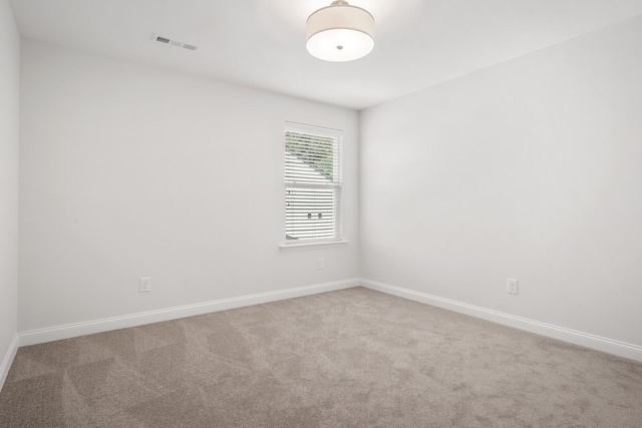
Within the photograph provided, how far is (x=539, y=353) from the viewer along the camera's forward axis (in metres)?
2.59

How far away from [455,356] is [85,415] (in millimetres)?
2308

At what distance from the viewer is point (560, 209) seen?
2.87 m

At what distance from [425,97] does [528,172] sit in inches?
57.3

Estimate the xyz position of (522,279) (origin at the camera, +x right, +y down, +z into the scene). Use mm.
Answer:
(1809, 587, 3135)

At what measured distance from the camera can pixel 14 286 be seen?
2592 millimetres

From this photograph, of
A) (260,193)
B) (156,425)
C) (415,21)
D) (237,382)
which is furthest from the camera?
(260,193)

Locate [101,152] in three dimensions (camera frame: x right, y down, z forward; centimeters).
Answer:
(-192, -53, 304)

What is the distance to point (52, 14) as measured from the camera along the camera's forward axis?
7.97 feet

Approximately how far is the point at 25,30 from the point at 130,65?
74cm

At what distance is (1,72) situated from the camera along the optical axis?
2076 mm

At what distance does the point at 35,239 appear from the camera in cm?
278

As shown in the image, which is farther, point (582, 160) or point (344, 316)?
point (344, 316)

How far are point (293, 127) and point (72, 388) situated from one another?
322 cm

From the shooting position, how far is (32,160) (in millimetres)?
2766

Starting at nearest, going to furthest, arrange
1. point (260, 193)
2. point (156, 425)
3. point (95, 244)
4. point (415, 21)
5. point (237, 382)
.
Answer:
point (156, 425), point (237, 382), point (415, 21), point (95, 244), point (260, 193)

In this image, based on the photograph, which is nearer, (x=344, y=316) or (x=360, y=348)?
(x=360, y=348)

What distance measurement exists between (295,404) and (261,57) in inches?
108

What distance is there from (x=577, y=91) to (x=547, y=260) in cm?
138

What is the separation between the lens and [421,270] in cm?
404

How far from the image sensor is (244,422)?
1727mm

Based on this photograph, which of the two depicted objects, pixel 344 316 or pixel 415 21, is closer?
pixel 415 21

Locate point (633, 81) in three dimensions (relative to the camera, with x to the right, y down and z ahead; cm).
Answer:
(223, -95, 249)
